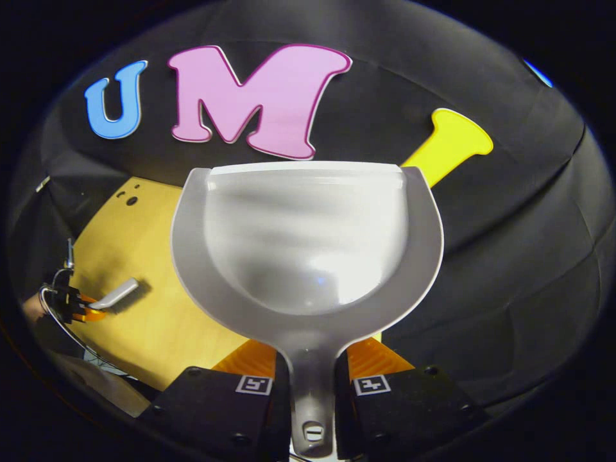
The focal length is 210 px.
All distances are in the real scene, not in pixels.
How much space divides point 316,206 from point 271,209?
0.133ft

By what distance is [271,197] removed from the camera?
183mm

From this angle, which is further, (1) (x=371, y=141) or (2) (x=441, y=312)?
(2) (x=441, y=312)

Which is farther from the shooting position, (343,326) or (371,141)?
(371,141)

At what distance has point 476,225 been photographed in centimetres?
41.2

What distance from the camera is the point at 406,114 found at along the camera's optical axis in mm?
254

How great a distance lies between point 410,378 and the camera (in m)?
0.058

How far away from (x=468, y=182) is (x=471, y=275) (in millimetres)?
325

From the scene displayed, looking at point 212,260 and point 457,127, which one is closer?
point 212,260

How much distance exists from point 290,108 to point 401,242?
30.1 centimetres

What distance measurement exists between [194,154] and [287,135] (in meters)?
0.263

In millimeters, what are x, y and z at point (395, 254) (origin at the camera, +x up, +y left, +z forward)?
(-23, -77, 167)

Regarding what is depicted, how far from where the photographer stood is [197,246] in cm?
15.7

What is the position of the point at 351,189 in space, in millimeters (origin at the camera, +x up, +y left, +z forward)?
(43, -39, 179)

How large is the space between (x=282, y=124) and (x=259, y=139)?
0.223 ft

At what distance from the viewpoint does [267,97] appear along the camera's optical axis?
274 millimetres

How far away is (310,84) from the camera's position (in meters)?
0.242

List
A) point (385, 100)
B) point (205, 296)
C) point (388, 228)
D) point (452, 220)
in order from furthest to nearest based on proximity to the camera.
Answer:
point (452, 220) → point (385, 100) → point (388, 228) → point (205, 296)

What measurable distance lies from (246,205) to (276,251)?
0.056 meters

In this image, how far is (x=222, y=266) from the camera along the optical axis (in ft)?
0.544

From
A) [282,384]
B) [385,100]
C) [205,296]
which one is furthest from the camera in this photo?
[385,100]

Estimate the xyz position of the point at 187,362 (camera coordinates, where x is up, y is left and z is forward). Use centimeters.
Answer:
(-32.6, 27.0, 30.4)

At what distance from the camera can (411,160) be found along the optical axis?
1.115ft
